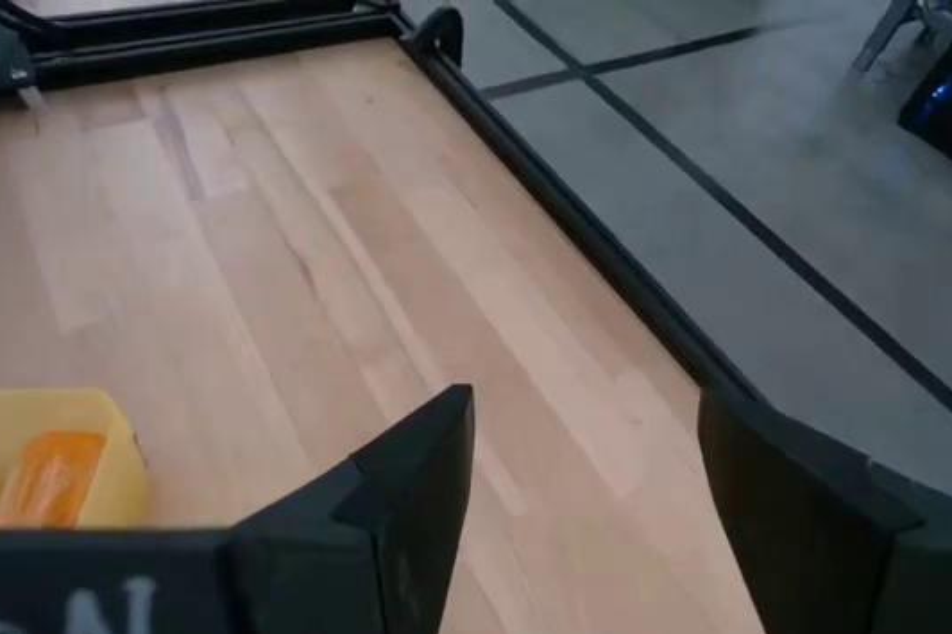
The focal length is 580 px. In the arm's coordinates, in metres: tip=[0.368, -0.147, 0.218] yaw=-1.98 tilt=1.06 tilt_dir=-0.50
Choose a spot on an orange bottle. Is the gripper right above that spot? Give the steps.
Orange bottle: pixel (52, 473)
Spot straight below the gripper: below the image
Gap right in the image: about -0.199 m
Gap up in the image: about 0.057 m
Image right, in the arm's axes = (cos(yaw), sin(yaw)) = (cos(-1.98), sin(-1.98)) = (-0.398, -0.917)
Image up, in the arm's axes = (-sin(yaw), cos(yaw)) = (0.917, -0.398)
Move = gap right * image right + gap up * image up = -0.199 * (-0.398, -0.917) + 0.057 * (0.917, -0.398) = (0.131, 0.160) m
Goal = tip + move = (0.368, -0.147) + (0.131, 0.160) = (0.499, 0.013) m
Length of the move = sqrt(0.131^2 + 0.160^2) = 0.207 m
Lined up (within 0.02 m)? 0.207 >= 0.02, so no
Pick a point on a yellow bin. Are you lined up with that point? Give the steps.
Yellow bin: pixel (4, 418)
Spot straight below the gripper: below the image
Gap right in the image: about -0.228 m
Gap up in the image: about 0.080 m
Image right, in the arm's axes = (cos(yaw), sin(yaw)) = (cos(-1.98), sin(-1.98)) = (-0.398, -0.917)
Image up, in the arm's axes = (-sin(yaw), cos(yaw)) = (0.917, -0.398)
Move = gap right * image right + gap up * image up = -0.228 * (-0.398, -0.917) + 0.080 * (0.917, -0.398) = (0.164, 0.177) m
Goal = tip + move = (0.368, -0.147) + (0.164, 0.177) = (0.532, 0.030) m
Length of the move = sqrt(0.164^2 + 0.177^2) = 0.241 m
Lined up (within 0.02 m)? 0.241 >= 0.02, so no
